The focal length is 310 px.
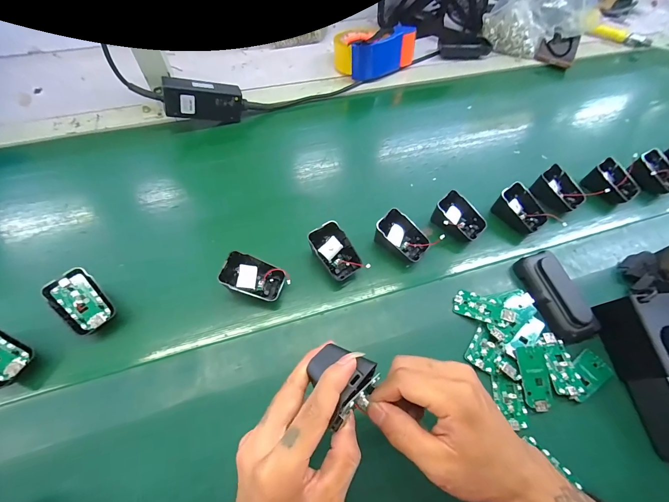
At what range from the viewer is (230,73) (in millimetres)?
613

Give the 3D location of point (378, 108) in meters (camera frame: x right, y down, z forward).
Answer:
(0.096, -0.315, 0.681)

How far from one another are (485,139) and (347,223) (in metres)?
0.296

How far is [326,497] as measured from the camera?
0.194m

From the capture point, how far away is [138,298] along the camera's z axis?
0.413 metres

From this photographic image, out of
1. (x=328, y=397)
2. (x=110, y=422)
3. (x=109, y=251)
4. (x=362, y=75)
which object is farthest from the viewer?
(x=362, y=75)

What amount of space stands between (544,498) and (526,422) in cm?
11.9

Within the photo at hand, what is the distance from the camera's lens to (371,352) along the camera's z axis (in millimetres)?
347

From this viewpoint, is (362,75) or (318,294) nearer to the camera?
(318,294)

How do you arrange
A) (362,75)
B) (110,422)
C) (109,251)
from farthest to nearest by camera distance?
(362,75) → (109,251) → (110,422)

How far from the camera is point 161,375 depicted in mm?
324

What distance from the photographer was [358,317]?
358 mm

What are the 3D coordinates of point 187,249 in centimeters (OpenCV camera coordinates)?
(-23.4, -0.2, 49.1)

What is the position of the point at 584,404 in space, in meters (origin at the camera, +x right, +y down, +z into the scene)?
(0.262, 0.161, 0.324)

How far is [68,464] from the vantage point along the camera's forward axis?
0.930 feet

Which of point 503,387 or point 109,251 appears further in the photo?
point 109,251

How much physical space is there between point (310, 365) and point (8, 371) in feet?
1.019

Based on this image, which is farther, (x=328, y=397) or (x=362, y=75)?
(x=362, y=75)

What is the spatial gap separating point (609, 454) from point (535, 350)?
0.115 meters

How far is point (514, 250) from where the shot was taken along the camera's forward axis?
42.3 centimetres

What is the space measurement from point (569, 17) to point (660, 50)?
0.347 metres

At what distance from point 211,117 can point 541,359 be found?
0.569 metres

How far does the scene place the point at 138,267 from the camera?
0.430 m
